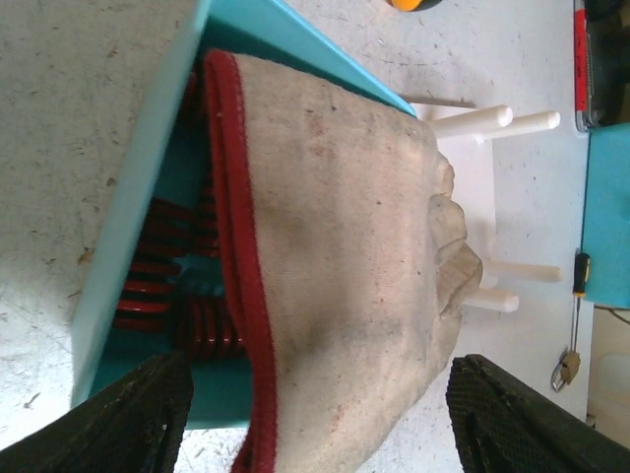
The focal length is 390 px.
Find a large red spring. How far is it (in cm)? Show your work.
Position in the image: (207, 334)
Opposite edges: (208, 297), (208, 359)
Size in pixels = 359 - 297 = 62 px
Actual size: about 2.7 cm
Distance from the camera = focal length * actual size / size in pixels = 390 * 2.7 / 62 = 17.0 cm
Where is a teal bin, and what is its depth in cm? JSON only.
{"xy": [171, 171], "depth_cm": 17.6}
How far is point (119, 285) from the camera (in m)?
0.103
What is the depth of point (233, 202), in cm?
9.9
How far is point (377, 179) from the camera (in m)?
0.141
